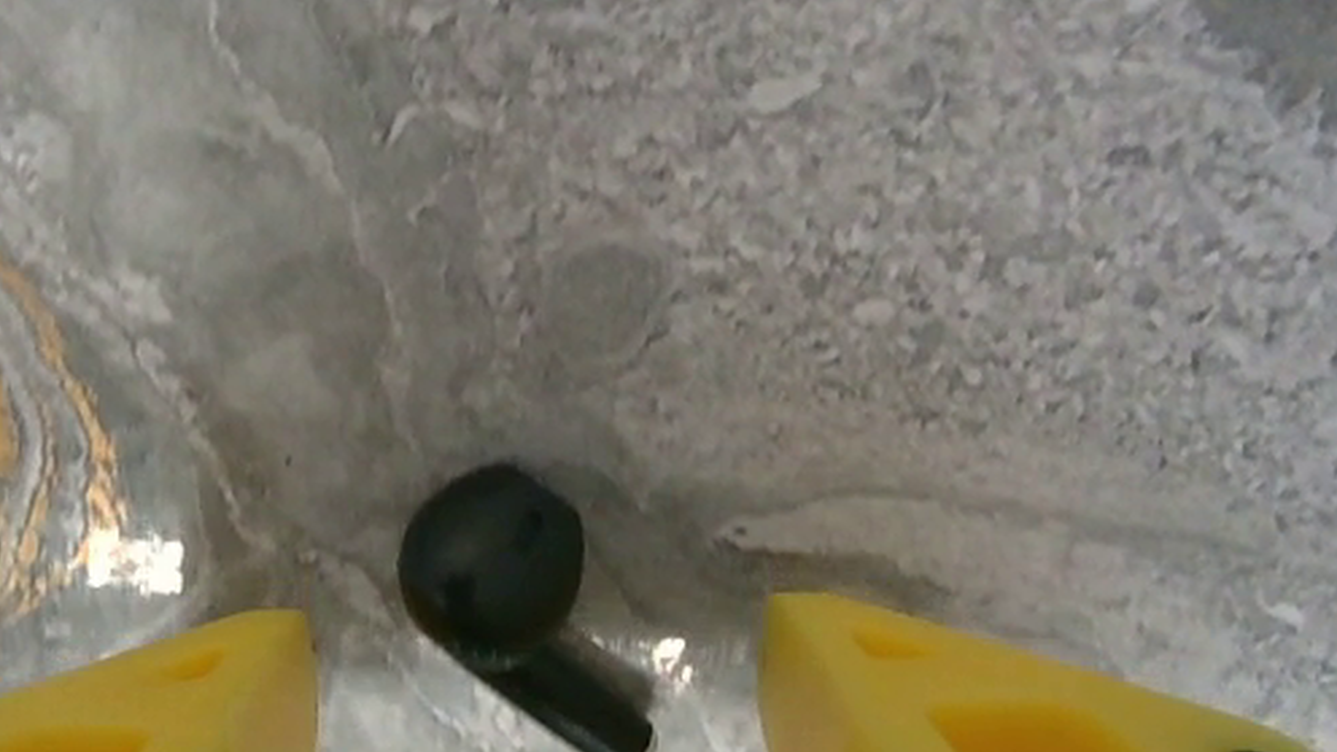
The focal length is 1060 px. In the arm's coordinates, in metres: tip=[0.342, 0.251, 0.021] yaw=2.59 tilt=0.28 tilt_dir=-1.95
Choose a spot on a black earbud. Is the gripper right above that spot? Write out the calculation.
Black earbud: pixel (494, 553)
Going straight down, the gripper lands at: (536, 649)
Error right in the image ≈ -0.003 m
Error up in the image ≈ 0.010 m
Image right, in the arm's axes = (cos(yaw), sin(yaw)) = (cos(2.59), sin(2.59)) = (-0.852, 0.524)
Image up, in the arm's axes = (-sin(yaw), cos(yaw)) = (-0.524, -0.852)
Move = error right × image right + error up × image up = -0.003 × (-0.852, 0.524) + 0.010 × (-0.524, -0.852) = (-0.003, -0.010) m
Target = tip + move = (0.342, 0.251) + (-0.003, -0.010) = (0.339, 0.241) m
Length of the move = √((-0.003)² + (-0.010)²) = 0.010 m
Lined up (within 0.02 m)? 0.010 < 0.02, so yes
